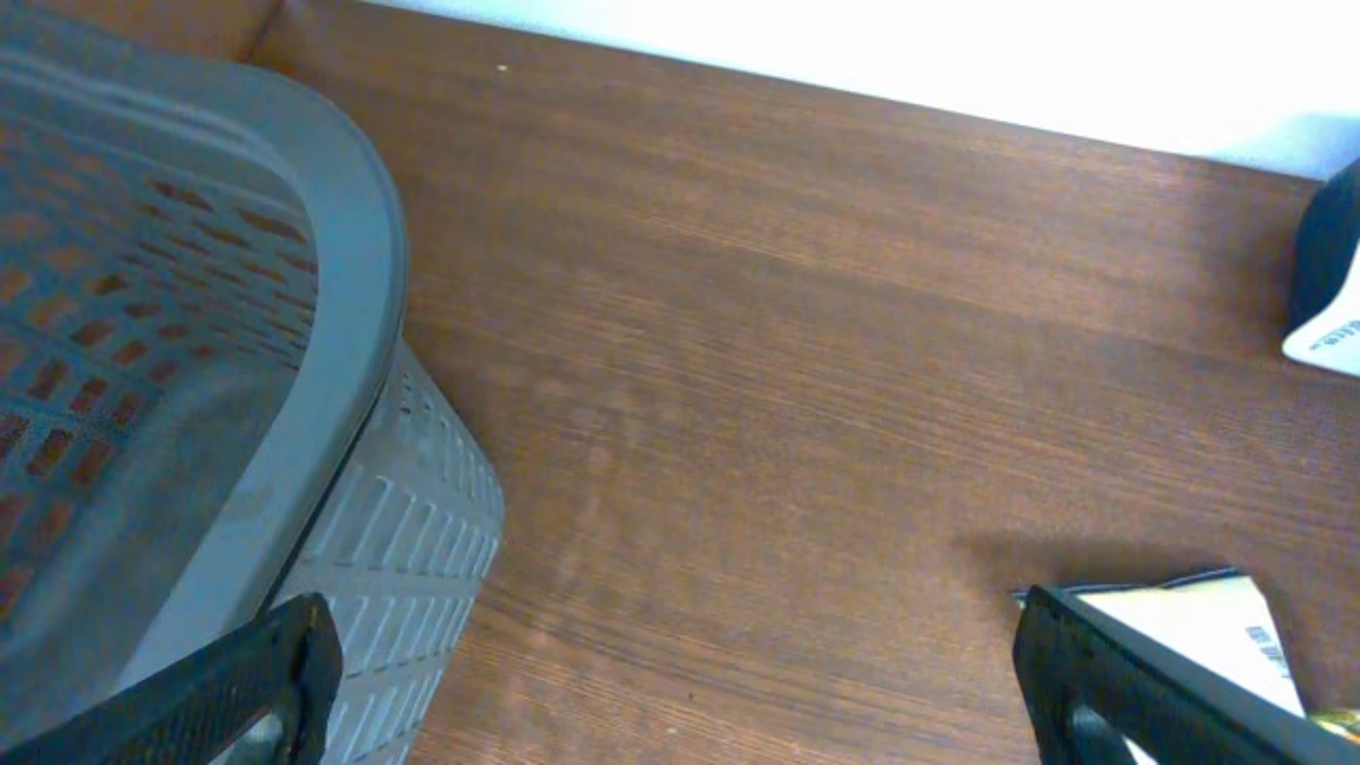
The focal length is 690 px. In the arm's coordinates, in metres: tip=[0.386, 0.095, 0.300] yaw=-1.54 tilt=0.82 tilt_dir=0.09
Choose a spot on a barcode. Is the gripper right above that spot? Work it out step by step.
Barcode: at (1259, 634)
Where the gripper would land: (711, 643)
Gap right in the image ≈ 0.281 m
Gap up in the image ≈ 0.006 m
Image right, in the arm's axes = (cos(yaw), sin(yaw)) = (cos(-1.54), sin(-1.54)) = (0.031, -1.000)
Image up, in the arm's axes = (-sin(yaw), cos(yaw)) = (1.000, 0.031)
Move = gap right × image right + gap up × image up = 0.281 × (0.031, -1.000) + 0.006 × (1.000, 0.031) = (0.015, -0.281) m
New position = tip + move = (0.386, 0.095) + (0.015, -0.281) = (0.401, -0.186) m
Length of the move = √(0.015² + (-0.281)²) = 0.281 m
Lined up (within 0.02 m)? 0.281 ≥ 0.02, so no
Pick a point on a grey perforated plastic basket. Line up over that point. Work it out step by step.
Grey perforated plastic basket: at (149, 457)
Where the gripper would land: (711, 643)
Gap right in the image ≈ -0.330 m
Gap up in the image ≈ 0.096 m
Image right, in the arm's axes = (cos(yaw), sin(yaw)) = (cos(-1.54), sin(-1.54)) = (0.031, -1.000)
Image up, in the arm's axes = (-sin(yaw), cos(yaw)) = (1.000, 0.031)
Move = gap right × image right + gap up × image up = -0.330 × (0.031, -1.000) + 0.096 × (1.000, 0.031) = (0.086, 0.333) m
New position = tip + move = (0.386, 0.095) + (0.086, 0.333) = (0.472, 0.428) m
Length of the move = √(0.086² + 0.333²) = 0.344 m
Lined up before the move (within 0.02 m)? 0.344 ≥ 0.02, so no
